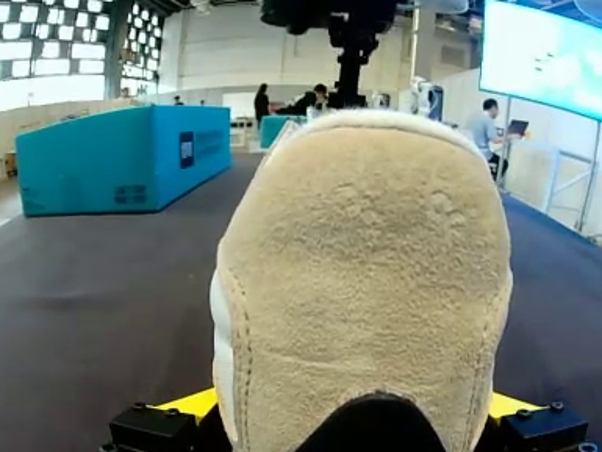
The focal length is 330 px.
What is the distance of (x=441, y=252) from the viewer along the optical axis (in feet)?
0.207

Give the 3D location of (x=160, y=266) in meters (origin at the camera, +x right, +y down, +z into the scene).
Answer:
(-0.121, 0.031, 0.263)

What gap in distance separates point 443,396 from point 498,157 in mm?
3867

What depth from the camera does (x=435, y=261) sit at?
63mm

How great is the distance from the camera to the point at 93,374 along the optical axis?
0.460ft

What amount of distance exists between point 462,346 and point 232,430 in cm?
5.8

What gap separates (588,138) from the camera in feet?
7.208

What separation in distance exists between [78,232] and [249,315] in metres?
0.388

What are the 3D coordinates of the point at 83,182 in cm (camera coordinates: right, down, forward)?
(-31.8, -7.2, 40.3)

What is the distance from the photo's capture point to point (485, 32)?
153.9cm

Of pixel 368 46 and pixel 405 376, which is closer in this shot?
pixel 405 376

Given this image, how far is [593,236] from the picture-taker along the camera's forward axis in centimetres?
253.1

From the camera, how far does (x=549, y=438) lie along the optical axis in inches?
1.95

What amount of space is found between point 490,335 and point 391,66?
667.9cm

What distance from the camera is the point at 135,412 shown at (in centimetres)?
7.4

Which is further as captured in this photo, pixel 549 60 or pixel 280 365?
pixel 549 60

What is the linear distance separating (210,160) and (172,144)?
16.7 centimetres

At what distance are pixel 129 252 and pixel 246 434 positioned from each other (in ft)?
0.899

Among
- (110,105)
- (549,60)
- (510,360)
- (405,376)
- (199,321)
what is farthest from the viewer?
(110,105)

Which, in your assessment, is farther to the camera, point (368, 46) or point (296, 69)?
point (296, 69)

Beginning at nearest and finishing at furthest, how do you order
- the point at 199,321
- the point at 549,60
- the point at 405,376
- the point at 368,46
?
1. the point at 405,376
2. the point at 199,321
3. the point at 368,46
4. the point at 549,60

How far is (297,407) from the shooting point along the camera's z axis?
2.47 inches

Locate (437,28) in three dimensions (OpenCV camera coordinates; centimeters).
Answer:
(231.0, -373.9, 495.9)
